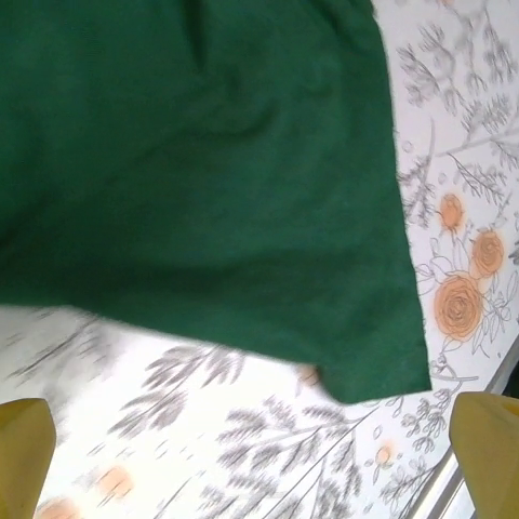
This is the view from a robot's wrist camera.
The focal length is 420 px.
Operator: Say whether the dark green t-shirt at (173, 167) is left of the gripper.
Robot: yes
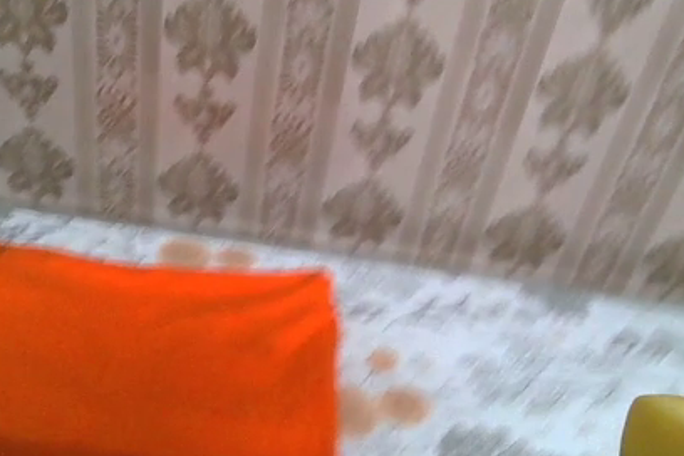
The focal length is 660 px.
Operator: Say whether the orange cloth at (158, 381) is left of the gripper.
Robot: yes
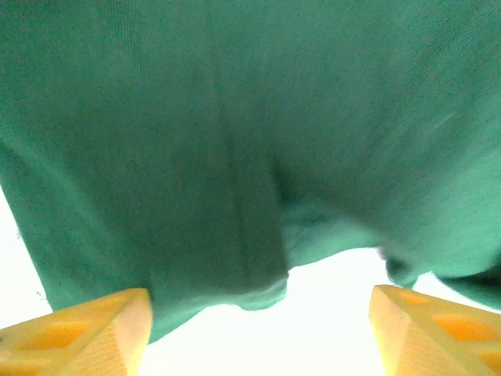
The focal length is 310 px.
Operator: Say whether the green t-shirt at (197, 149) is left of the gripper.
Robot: yes
